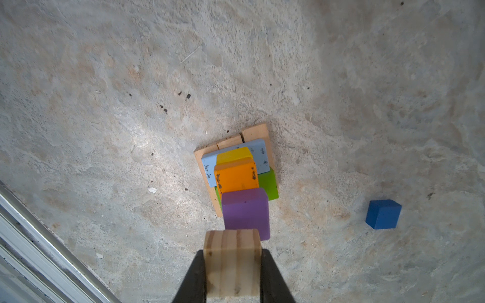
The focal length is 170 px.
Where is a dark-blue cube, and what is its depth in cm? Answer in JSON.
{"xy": [384, 209], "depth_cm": 20.5}
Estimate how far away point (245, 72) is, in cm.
16.4
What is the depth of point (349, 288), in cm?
26.1
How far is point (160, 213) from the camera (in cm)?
20.1
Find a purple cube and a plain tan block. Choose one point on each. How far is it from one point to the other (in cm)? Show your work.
Purple cube: pixel (245, 204), depth ≈ 10.4 cm
Plain tan block: pixel (231, 247), depth ≈ 8.5 cm
Offset across the image ≈ 1.8 cm
Depth offset = 10.4 − 8.5 = 1.9 cm
Straight-line distance = √(offset across the image² + depth offset²) = √(1.8² + 1.9²) = 2.6 cm
